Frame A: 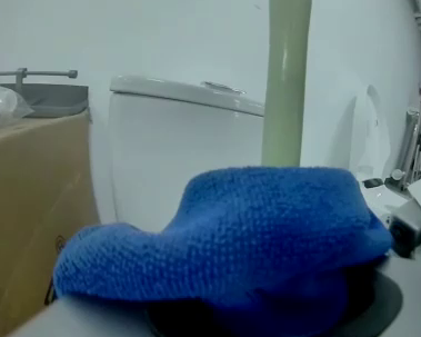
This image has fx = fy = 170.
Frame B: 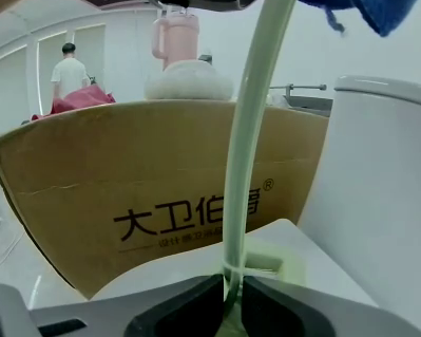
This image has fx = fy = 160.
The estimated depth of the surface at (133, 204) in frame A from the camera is 11 inches.
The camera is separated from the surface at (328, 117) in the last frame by 15 inches.
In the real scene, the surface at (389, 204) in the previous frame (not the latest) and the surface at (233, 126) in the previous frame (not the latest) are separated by 36 inches, point to point.
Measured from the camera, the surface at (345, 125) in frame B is 8 inches away.
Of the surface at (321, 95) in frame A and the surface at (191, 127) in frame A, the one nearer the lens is the surface at (191, 127) in frame A.
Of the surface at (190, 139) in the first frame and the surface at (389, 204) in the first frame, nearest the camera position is the surface at (190, 139) in the first frame.
